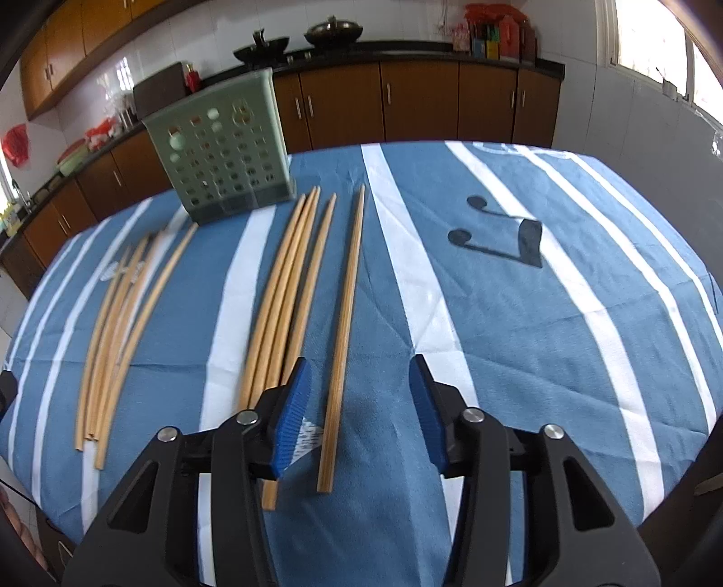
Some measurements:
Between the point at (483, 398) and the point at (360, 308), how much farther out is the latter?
4.8 cm
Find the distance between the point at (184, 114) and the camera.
17.8 cm
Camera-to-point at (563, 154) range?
37.6 cm
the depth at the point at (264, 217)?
27.0 cm
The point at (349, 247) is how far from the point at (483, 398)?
14.9 cm
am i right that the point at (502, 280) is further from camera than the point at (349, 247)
no
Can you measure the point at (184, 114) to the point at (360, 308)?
23.9 cm
